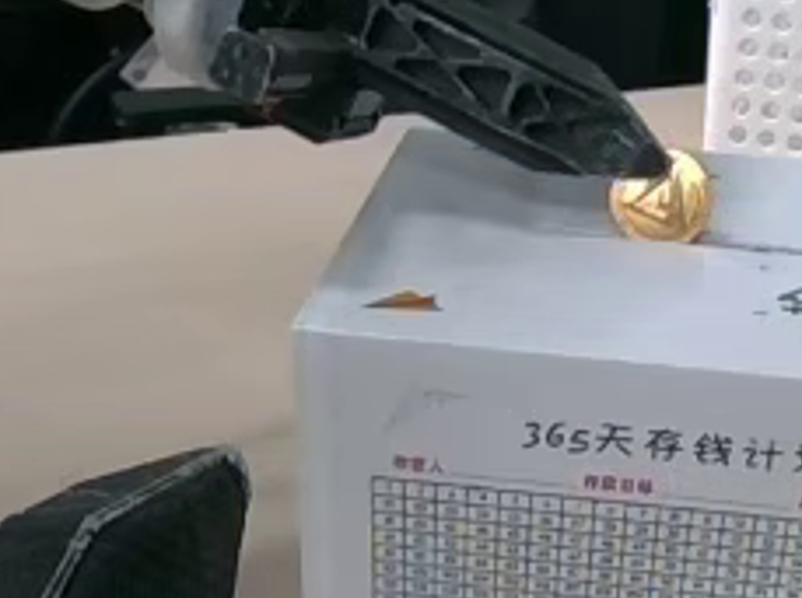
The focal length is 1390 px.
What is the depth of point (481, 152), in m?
0.344
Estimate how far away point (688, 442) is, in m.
0.267
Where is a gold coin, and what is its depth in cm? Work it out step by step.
Location: (660, 197)
Edge pixels: (607, 197), (712, 197)
Size in the image = 712 - 607 = 105 px
Real size: about 2.3 cm
Depth = focal length * real size / size in the image = 1390 * 2.3 / 105 = 30.4 cm
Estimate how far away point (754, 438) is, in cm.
26.6
